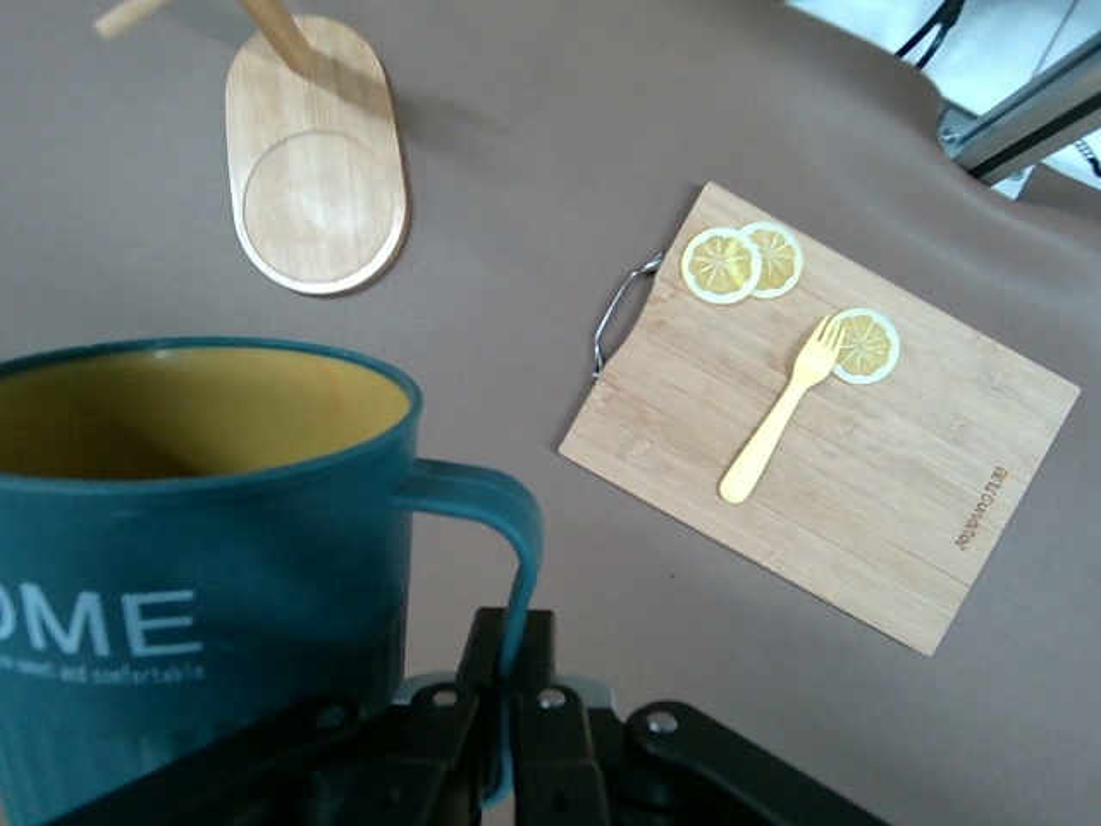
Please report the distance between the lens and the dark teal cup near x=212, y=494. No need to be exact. 3 inches.
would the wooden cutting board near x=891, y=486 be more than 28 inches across No.
